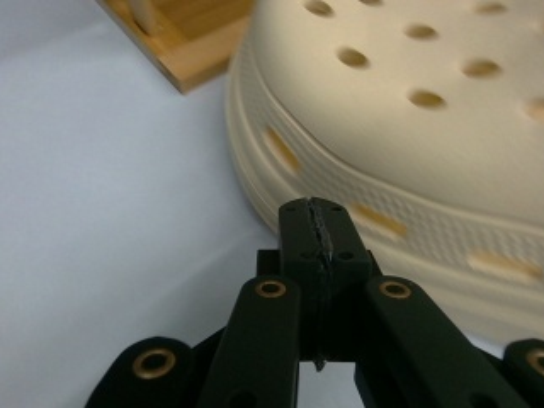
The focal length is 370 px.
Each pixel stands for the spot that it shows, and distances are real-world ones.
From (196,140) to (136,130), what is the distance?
29 millimetres

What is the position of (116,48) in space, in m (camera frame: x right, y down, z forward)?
(-0.083, -0.083, 0.198)

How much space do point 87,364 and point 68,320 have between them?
18 millimetres

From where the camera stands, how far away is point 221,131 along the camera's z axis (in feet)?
0.572

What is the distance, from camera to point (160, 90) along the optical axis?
0.606 feet

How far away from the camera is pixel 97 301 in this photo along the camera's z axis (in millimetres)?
138

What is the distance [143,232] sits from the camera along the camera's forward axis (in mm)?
151

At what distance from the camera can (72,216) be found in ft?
0.504

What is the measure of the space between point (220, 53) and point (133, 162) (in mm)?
71

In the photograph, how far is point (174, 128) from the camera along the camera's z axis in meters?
0.175

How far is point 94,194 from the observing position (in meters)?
0.158

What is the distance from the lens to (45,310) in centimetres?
13.6

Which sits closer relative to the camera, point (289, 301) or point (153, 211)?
point (289, 301)

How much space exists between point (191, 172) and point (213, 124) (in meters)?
0.028

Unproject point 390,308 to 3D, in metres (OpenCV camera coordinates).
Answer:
(0.021, 0.019, 0.065)

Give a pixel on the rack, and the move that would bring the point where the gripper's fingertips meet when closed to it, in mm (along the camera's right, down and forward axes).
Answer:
(179, 43), offset (-59, -90, 76)

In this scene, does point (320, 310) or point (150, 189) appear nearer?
point (320, 310)
